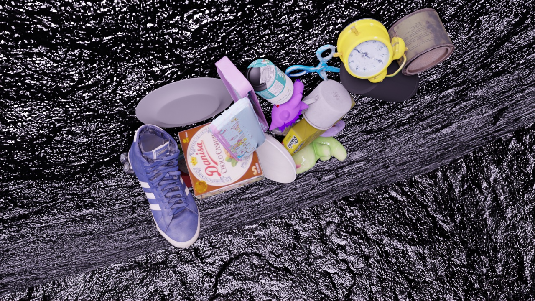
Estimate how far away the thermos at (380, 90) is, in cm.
74.5
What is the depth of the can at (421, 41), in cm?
65.7
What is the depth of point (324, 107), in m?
0.748
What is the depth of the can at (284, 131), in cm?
92.8
